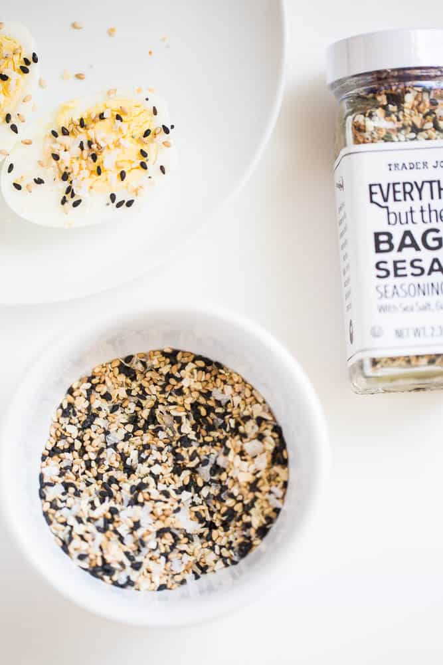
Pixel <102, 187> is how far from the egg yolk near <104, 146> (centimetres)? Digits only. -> 1.2
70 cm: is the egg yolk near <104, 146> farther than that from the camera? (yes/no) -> No
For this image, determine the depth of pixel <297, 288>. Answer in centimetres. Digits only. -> 34.6
